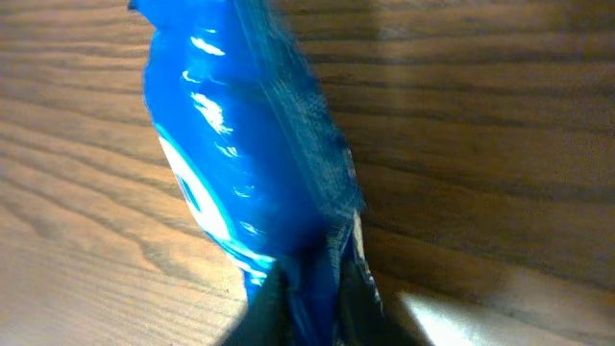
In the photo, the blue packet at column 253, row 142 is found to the left of the gripper.
